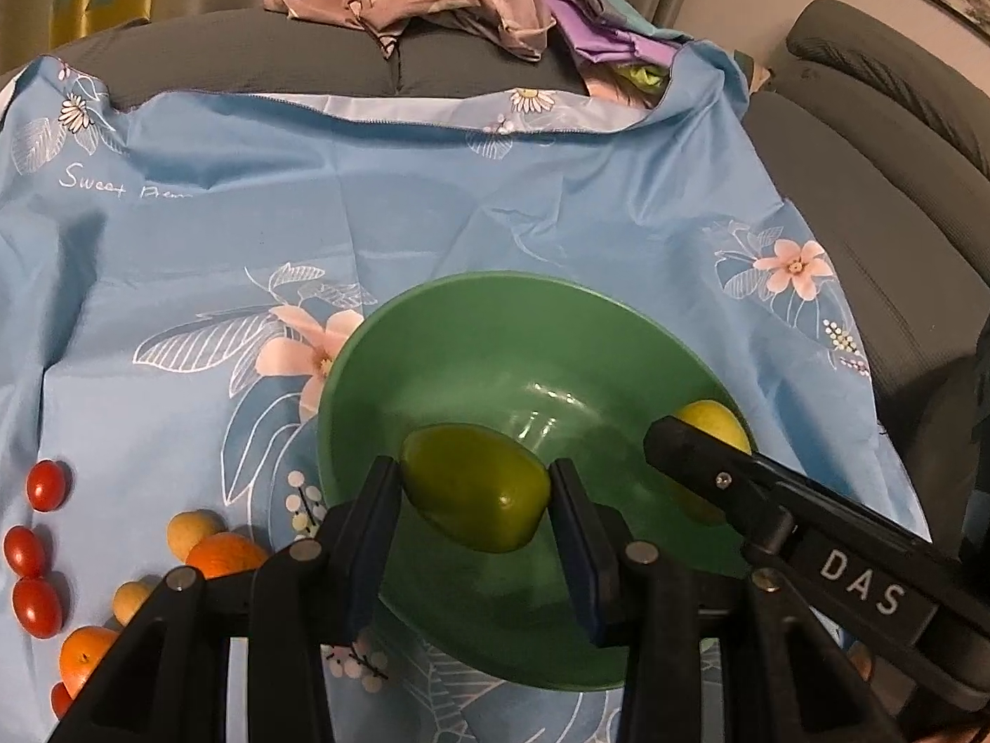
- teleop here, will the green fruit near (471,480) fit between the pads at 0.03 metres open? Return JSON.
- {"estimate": false}
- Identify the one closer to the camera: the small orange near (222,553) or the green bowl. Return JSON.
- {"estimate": "small orange"}
